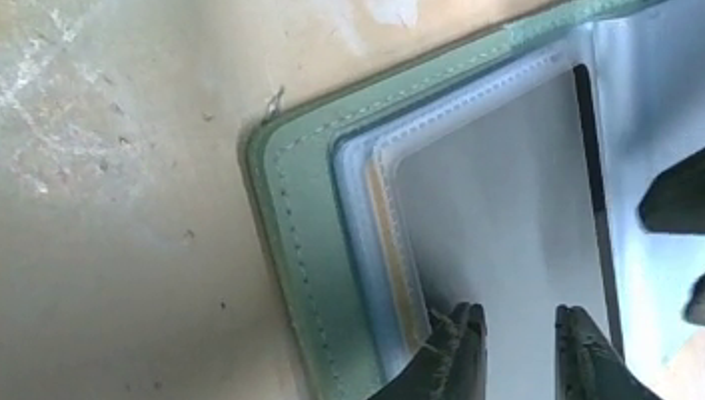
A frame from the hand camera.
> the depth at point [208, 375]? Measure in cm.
13.1 cm.
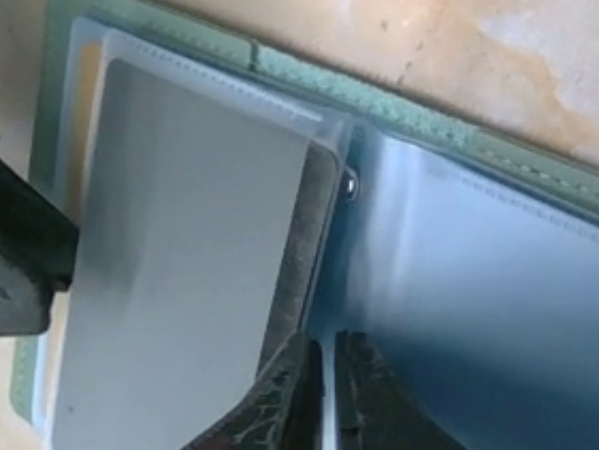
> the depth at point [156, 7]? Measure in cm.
17.7 cm.
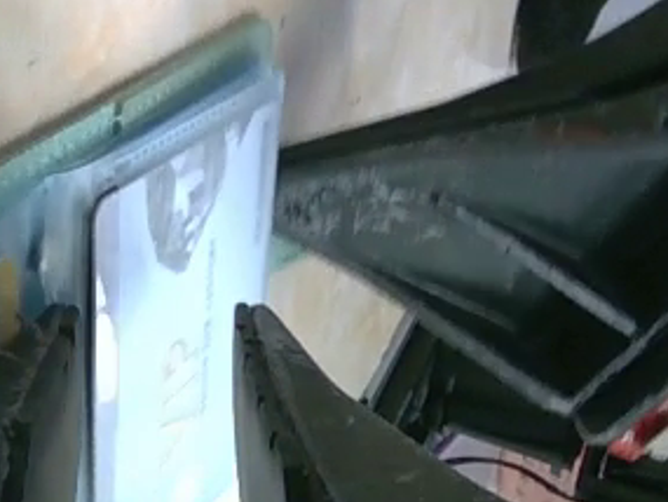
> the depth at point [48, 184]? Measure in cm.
13.8 cm.
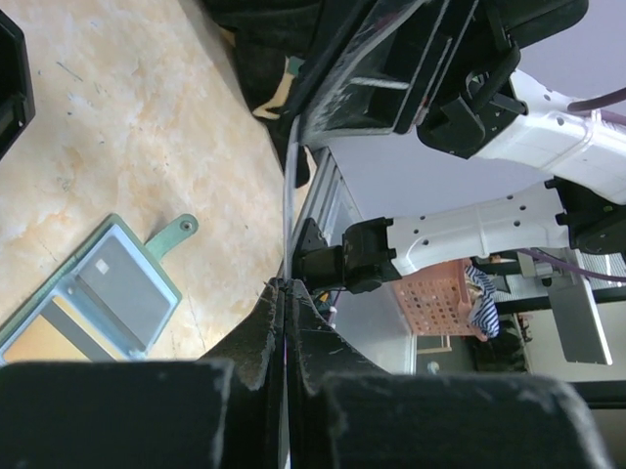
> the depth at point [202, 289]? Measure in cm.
43.3 cm.
